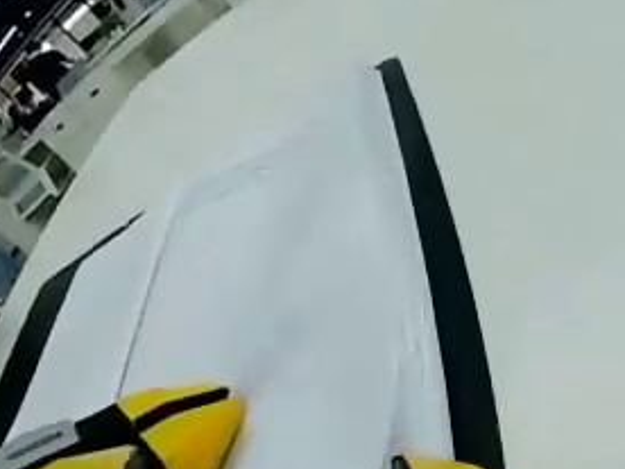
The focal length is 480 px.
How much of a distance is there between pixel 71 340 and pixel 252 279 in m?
0.216

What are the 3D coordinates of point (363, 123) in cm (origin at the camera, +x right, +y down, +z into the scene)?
(3.3, -7.0, 29.5)

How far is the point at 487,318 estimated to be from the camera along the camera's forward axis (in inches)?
6.50

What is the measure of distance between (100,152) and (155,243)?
556mm

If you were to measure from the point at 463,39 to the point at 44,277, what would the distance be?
0.554m

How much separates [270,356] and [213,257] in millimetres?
105

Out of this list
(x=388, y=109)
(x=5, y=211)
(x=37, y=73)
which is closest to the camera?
(x=388, y=109)

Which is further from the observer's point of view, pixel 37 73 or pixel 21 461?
pixel 37 73

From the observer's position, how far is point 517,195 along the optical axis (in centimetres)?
19.3

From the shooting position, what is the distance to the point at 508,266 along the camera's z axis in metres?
0.174

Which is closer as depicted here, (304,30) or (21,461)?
(21,461)

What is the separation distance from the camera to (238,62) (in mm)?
611

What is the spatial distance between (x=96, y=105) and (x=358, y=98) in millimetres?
2522

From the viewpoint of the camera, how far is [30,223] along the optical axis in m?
3.001

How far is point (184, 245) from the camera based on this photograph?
326 mm

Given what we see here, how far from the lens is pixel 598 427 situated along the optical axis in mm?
116

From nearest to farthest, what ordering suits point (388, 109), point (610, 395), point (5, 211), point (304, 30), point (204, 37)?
1. point (610, 395)
2. point (388, 109)
3. point (304, 30)
4. point (204, 37)
5. point (5, 211)

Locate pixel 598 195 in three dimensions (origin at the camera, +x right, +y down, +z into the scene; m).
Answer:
(0.115, -0.016, 0.166)

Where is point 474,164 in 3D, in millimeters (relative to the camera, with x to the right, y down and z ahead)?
(79, -34, 221)

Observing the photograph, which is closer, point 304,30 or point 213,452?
point 213,452

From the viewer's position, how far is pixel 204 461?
16.4 centimetres

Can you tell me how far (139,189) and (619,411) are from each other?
507 mm

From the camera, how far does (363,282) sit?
0.662ft
